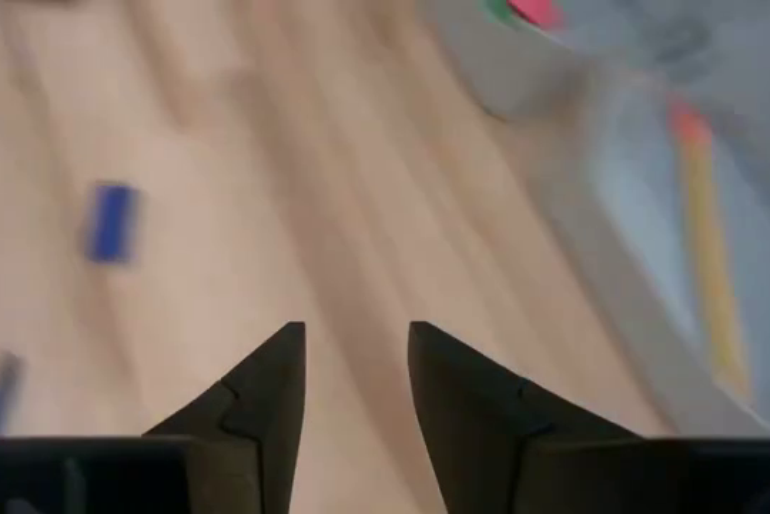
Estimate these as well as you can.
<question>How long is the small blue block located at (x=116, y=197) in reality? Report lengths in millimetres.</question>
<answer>48 millimetres</answer>
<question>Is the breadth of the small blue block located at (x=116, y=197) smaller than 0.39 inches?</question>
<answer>no</answer>
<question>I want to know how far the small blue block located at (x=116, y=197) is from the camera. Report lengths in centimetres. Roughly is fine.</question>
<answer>28 centimetres</answer>
